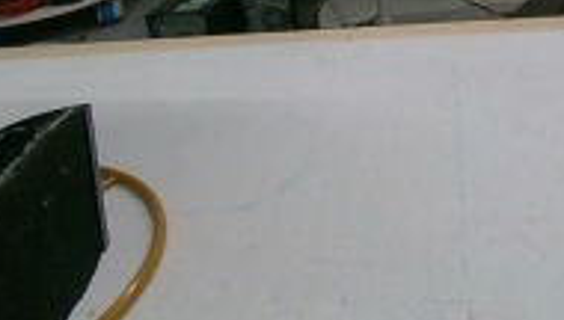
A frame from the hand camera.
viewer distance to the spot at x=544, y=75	36.2 cm.
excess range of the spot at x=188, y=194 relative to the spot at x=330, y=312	8.5 cm.
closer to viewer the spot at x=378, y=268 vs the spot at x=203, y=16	The spot at x=378, y=268.
